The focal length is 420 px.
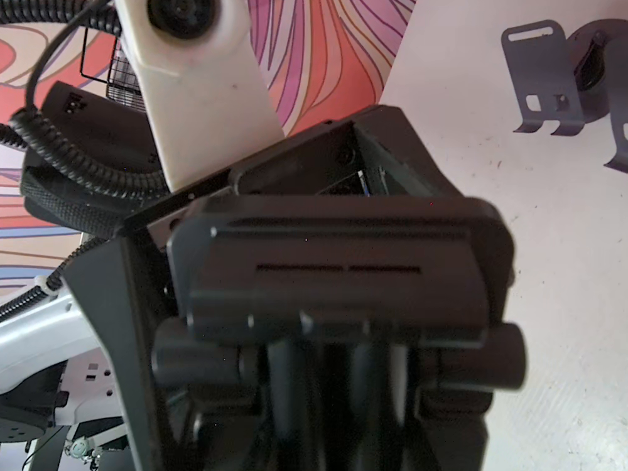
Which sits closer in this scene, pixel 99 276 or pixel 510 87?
pixel 99 276

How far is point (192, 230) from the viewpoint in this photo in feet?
0.303

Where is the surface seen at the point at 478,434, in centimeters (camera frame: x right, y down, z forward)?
(3.8, 4.2, 9.7)

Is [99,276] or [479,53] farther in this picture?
[479,53]

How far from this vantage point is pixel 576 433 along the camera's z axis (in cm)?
30.9

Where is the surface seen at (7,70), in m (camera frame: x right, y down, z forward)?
(-0.414, -0.212, 0.592)

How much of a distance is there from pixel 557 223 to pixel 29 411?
1.568 feet

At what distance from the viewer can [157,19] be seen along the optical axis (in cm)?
13.2

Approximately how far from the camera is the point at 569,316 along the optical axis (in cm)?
32.6

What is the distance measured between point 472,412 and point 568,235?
0.302 m

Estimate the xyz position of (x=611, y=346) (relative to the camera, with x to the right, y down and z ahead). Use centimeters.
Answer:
(21.4, 7.4, 29.4)

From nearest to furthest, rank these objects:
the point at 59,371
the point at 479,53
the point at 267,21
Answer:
the point at 59,371, the point at 479,53, the point at 267,21

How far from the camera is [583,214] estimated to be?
327 millimetres

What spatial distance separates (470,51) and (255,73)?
425 mm

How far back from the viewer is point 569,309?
1.074ft

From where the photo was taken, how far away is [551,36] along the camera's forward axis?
0.295 meters

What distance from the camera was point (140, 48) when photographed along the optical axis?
0.133 m

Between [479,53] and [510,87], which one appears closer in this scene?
[510,87]

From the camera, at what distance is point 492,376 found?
0.286 feet

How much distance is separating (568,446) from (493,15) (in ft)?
1.358

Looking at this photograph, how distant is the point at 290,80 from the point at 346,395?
2.195 feet

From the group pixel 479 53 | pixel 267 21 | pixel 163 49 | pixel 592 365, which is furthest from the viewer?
pixel 267 21

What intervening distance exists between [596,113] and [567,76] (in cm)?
5.1
